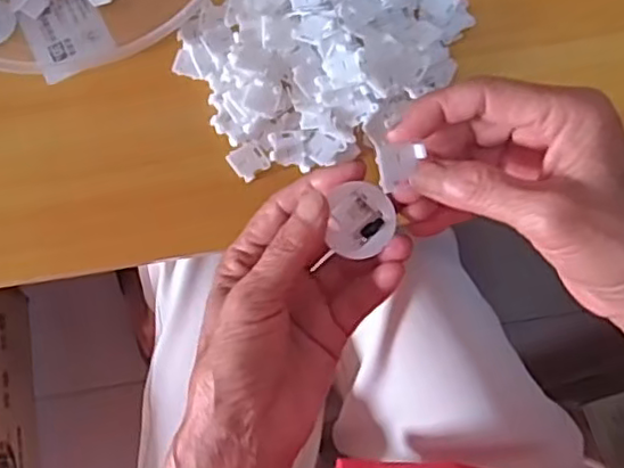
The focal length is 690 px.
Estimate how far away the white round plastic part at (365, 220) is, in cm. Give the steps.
Opposite edges: (361, 180), (361, 260)
Actual size ≈ 3.6 cm
Size in pixels = 260 - 180 = 80 px
Distance from the camera = focal length × actual size / size in pixels = 690 × 3.6 / 80 = 31.1 cm
